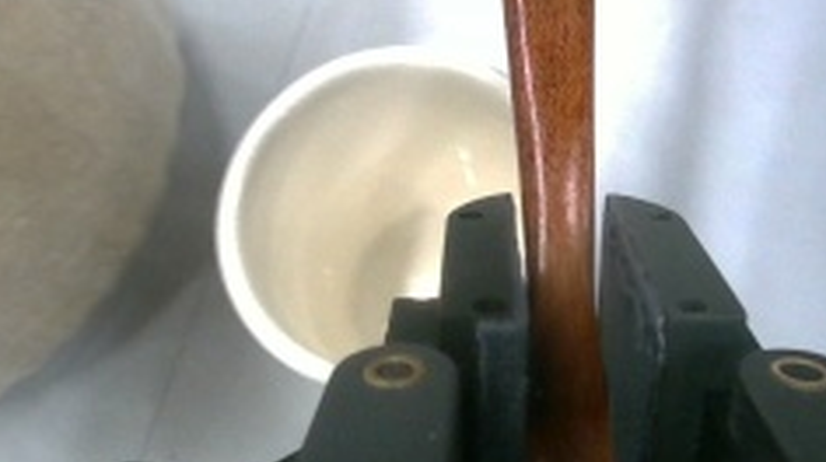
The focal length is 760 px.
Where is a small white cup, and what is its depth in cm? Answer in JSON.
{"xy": [376, 145], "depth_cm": 15.3}
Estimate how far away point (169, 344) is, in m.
0.203
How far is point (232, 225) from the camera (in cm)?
13.2
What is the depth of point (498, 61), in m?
0.211
